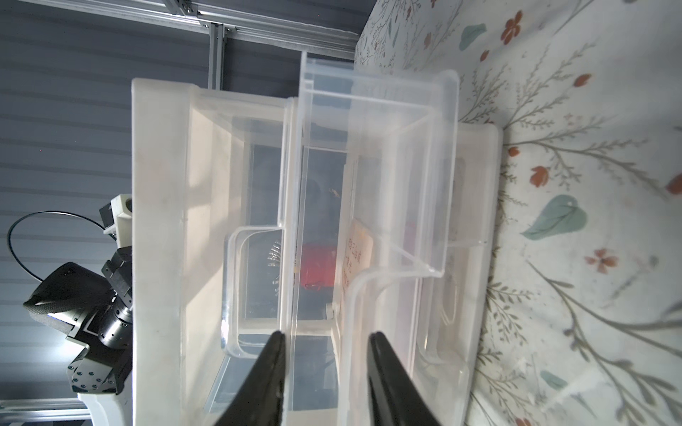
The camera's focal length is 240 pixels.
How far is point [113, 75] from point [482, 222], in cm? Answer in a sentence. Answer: Between point [113, 75] and point [482, 222], the distance is 83.2 cm.
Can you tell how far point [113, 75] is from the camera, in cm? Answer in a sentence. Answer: From the viewpoint of this photo, point [113, 75] is 58.9 cm away.
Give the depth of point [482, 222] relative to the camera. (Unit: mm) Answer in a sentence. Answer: From where the picture was taken, point [482, 222] is about 169 mm away.
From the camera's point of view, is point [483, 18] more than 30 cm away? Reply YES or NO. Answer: NO
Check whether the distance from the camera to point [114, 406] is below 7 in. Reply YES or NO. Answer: NO
